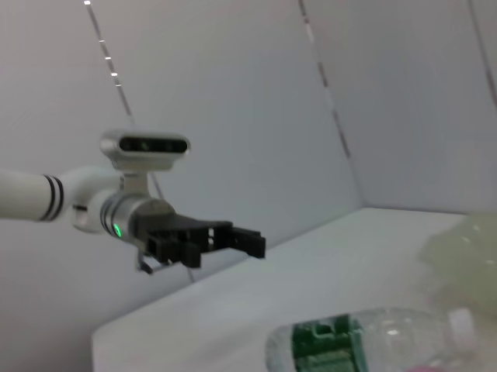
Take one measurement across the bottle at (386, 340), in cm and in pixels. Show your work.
Real size ≈ 17.3 cm
Edges: (268, 340), (475, 340)
Apparent size = 475 − 268 = 207 px
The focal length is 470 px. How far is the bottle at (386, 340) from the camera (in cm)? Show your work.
Depth = focal length × real size ÷ apparent size = 470 × 17.3 ÷ 207 = 39.3 cm
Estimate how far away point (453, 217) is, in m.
0.780
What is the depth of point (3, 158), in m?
0.828
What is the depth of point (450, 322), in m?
0.384
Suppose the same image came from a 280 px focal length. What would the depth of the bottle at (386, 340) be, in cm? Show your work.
Depth = focal length × real size ÷ apparent size = 280 × 17.3 ÷ 207 = 23.4 cm
